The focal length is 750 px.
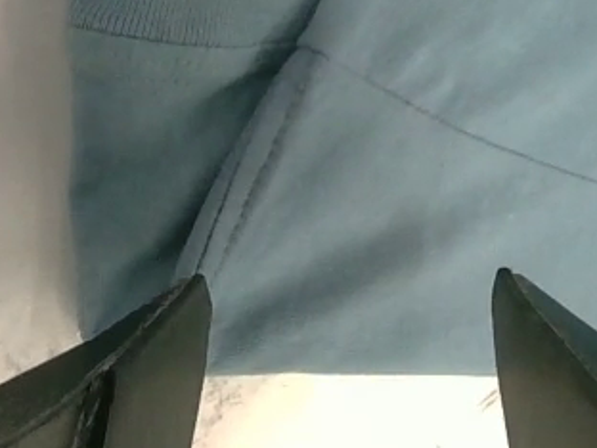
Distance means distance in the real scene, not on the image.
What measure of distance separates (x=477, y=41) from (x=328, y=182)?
54 mm

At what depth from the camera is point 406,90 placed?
0.606 ft

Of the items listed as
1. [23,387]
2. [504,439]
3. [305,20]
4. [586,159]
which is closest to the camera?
[23,387]

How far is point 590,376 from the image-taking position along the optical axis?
91 mm

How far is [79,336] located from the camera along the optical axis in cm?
16.8

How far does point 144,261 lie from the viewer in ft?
0.552

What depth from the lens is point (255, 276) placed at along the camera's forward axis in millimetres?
179

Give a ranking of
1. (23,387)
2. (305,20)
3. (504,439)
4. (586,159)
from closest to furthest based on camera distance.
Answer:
(23,387) < (305,20) < (586,159) < (504,439)

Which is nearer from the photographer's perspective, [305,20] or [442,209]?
[305,20]

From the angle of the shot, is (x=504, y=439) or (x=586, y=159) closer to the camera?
(x=586, y=159)

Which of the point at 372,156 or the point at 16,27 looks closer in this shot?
the point at 16,27

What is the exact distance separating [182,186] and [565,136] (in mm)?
117

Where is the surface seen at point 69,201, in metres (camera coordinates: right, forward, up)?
(-0.047, 0.158, 0.005)

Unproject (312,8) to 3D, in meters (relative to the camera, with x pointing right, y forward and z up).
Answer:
(0.003, 0.169, 0.049)

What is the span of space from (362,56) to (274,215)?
0.140 ft

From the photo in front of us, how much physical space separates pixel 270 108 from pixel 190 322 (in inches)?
2.19

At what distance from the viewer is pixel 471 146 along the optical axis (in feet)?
0.658

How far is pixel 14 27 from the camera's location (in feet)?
0.472

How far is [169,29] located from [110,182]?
0.112 ft

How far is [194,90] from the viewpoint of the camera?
163 millimetres

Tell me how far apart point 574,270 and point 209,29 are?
5.65 inches

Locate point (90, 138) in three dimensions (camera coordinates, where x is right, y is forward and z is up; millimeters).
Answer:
(-42, 156, 18)

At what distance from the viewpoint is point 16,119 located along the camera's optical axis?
149 millimetres
